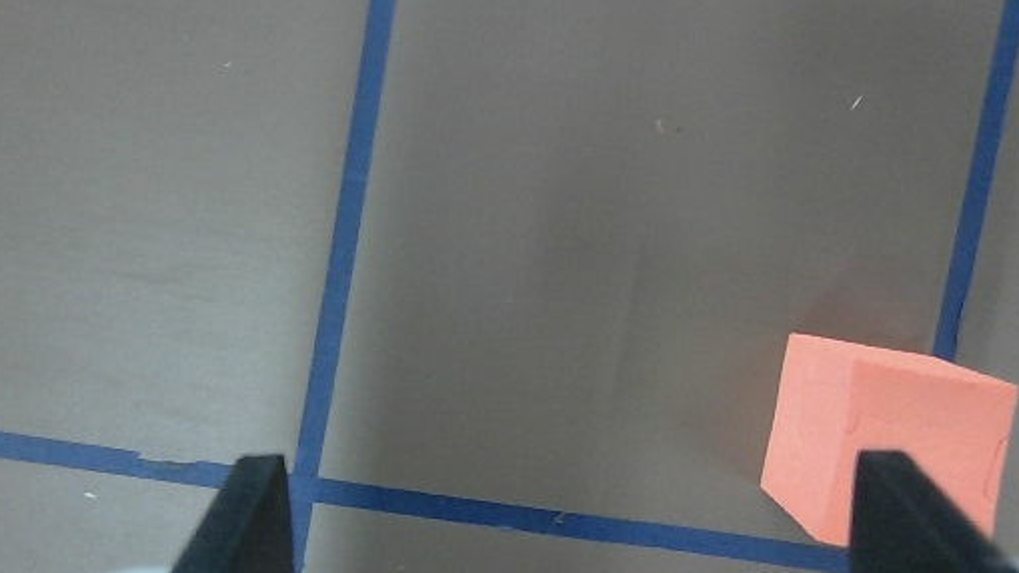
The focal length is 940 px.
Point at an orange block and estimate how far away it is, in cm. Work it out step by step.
Pixel: (851, 399)
Endpoints: (774, 430), (1002, 472)
Size in the image = √((1002 - 774)² + (472 - 430)²) = 232 px
Physical size ≈ 7.9 cm
Distance from the camera = focal length · physical size / size in the image = 940 · 7.9 / 232 = 32.0 cm
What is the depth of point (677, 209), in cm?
36.3
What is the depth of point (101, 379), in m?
0.358
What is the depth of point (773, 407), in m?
0.371
